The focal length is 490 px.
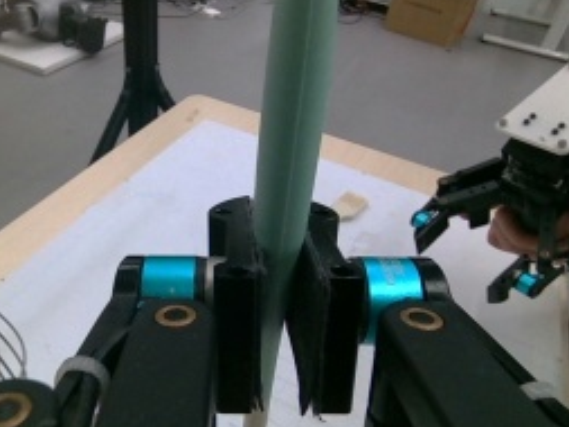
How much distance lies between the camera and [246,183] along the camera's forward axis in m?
0.633

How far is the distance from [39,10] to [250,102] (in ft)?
3.681

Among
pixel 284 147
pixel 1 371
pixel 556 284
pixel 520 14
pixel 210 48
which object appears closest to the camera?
pixel 284 147

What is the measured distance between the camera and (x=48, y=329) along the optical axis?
413mm

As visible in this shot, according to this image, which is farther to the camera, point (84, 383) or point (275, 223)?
point (275, 223)

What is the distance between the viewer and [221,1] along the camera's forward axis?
10.699 feet

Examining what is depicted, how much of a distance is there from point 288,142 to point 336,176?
602 millimetres

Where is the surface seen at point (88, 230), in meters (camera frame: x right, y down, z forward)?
(-0.216, 0.019, 0.517)

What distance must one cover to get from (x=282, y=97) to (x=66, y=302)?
0.427 metres

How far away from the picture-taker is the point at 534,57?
315.9 cm

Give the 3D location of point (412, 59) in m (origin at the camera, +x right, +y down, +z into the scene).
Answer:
(0.713, -0.872, 2.873)

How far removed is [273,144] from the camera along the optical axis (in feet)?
0.271

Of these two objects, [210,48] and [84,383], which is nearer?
[84,383]

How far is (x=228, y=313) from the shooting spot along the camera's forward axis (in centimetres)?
8.0

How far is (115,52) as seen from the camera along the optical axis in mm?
2385

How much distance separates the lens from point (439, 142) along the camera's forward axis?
7.061ft

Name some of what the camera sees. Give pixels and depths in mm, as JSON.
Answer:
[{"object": "handle", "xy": [300, 93], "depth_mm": 78}]

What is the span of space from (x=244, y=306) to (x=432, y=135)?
2.231m
